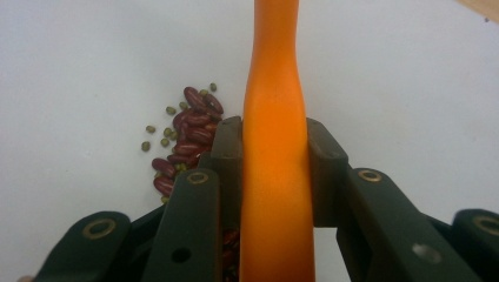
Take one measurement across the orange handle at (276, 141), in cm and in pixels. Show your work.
Physical size ≈ 1.8 cm
Endpoints: (243, 141), (306, 141)
Apparent size = 306 − 243 = 63 px
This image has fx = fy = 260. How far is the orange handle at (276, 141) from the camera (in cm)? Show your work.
Depth = focal length × physical size ÷ apparent size = 260 × 1.8 ÷ 63 = 7.4 cm
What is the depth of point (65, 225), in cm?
12.8
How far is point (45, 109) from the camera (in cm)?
14.1
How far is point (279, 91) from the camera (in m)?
0.072
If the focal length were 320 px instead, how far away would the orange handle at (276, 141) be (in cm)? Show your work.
Depth = focal length × physical size ÷ apparent size = 320 × 1.8 ÷ 63 = 9.1 cm
